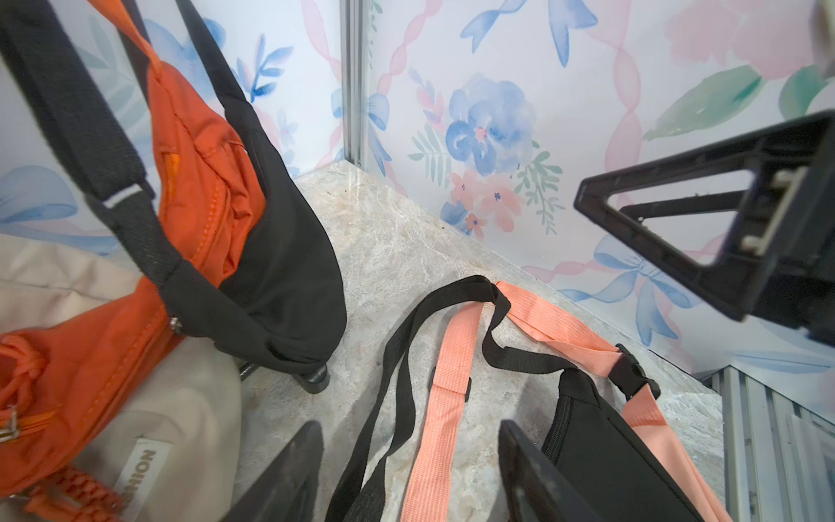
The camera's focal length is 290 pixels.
(1) fingertips to the black strap @ x=358, y=503 under 20 cm?
A: Yes
B: No
Solution: A: Yes
(2) Is it the orange fabric bag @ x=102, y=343 or the peach strap @ x=540, y=319 that's closer to the gripper fingers?
A: the peach strap
B: the orange fabric bag
Solution: B: the orange fabric bag
